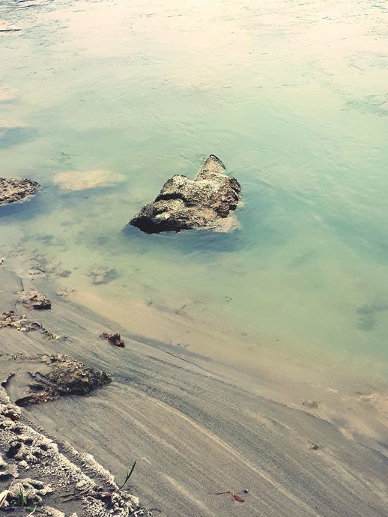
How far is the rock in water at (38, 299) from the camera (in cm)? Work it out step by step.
Edges: (21, 299), (51, 302)
Real span ~ 20.1 cm
Span in the image = sqrt((51 - 21)**2 + (302 - 299)**2) = 30 px
Focal length ~ 610 px
Distance from the camera = focal length * real span / span in the image = 610 * 20.1 / 30 = 408.7 cm
